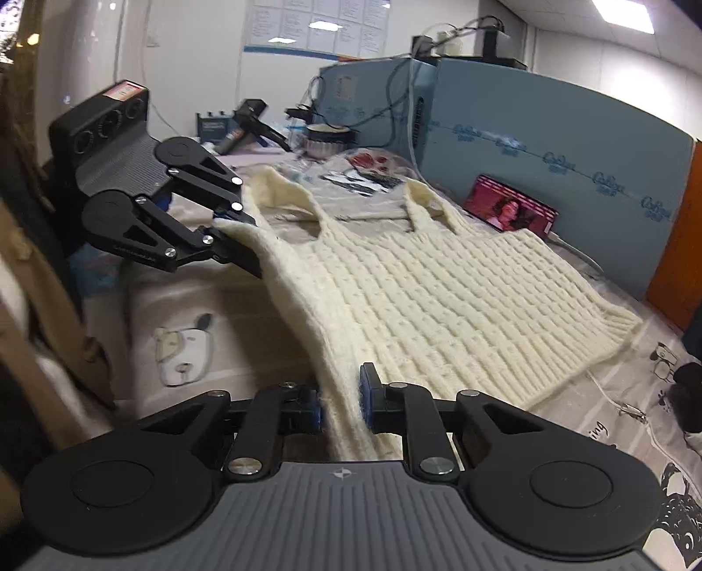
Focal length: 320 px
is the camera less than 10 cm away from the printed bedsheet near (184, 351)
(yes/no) No
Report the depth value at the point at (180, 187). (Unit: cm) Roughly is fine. Roughly 22 cm
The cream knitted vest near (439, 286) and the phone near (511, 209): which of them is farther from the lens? The phone
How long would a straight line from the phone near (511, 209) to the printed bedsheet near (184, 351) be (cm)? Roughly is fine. Roughly 48 cm
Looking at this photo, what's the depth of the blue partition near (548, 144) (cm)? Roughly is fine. Roughly 40 cm
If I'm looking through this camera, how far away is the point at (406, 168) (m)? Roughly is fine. Roughly 0.62 m
